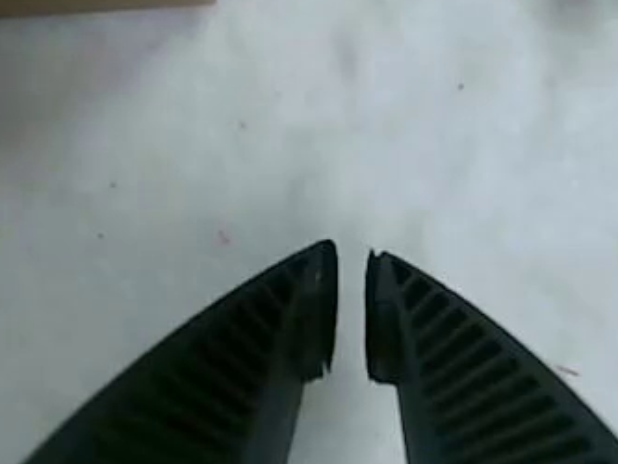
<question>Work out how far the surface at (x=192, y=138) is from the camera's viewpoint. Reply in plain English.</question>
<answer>I'd estimate 15 cm.</answer>
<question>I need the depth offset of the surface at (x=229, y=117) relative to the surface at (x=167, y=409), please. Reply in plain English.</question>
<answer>Close to 5 cm.</answer>
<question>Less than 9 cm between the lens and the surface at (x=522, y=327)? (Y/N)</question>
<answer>N</answer>
